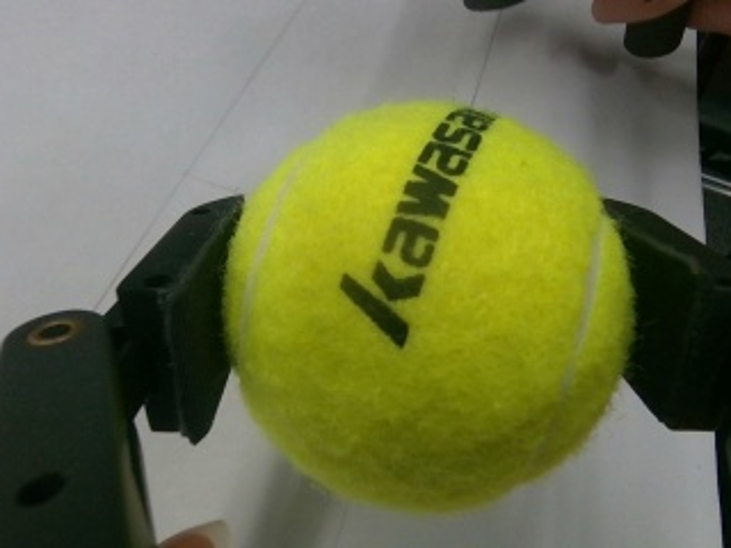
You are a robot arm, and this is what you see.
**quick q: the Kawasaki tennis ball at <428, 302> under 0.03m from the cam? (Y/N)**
N

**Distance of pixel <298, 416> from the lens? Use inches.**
Pixel <298, 416> has a depth from the camera of 3.0in.

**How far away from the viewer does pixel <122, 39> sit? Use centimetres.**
Relative to the camera, pixel <122, 39> sits at a depth of 21.5cm.

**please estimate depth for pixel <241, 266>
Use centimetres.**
From the viewpoint of this photo, pixel <241, 266> is 8.1cm away.

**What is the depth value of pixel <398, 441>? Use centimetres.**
Pixel <398, 441> is at a depth of 7.1cm.

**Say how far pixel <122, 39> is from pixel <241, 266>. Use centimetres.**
The actual distance between pixel <122, 39> and pixel <241, 266> is close to 18.7cm.

